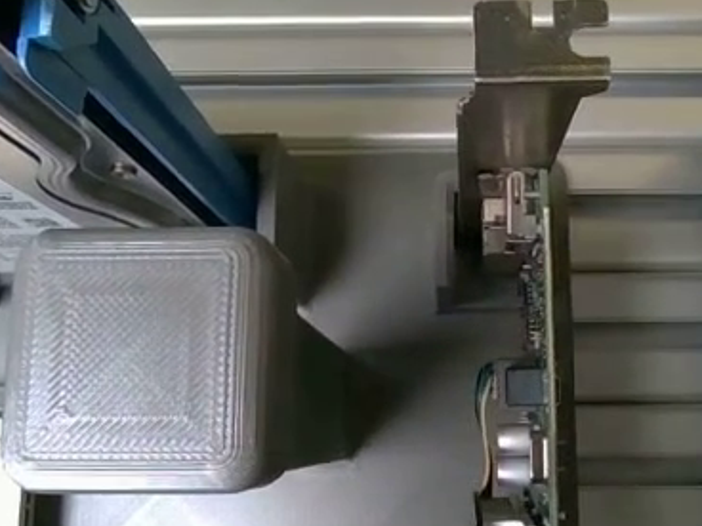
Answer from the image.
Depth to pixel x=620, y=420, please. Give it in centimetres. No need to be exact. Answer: About 21 centimetres.
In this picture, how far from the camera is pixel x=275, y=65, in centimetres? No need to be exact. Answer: It's 25 centimetres away.
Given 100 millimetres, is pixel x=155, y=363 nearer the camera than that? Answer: Yep.
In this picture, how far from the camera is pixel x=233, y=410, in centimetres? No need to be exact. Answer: About 8 centimetres from the camera.
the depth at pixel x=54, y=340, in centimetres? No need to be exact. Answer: About 8 centimetres from the camera.
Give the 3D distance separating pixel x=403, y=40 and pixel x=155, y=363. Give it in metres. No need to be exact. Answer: Just about 0.19 metres.
